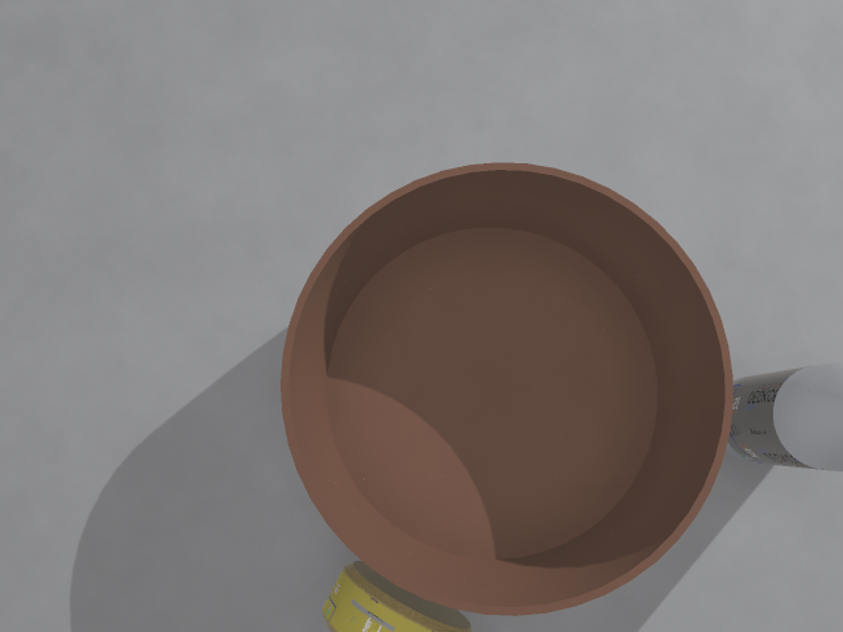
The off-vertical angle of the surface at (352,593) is 41 deg.
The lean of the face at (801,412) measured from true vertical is 26 deg.
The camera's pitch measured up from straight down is 8 deg.
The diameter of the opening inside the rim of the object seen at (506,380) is 233 mm.
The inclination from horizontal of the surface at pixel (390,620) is 10 deg.
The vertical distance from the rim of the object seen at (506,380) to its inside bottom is 90 mm.
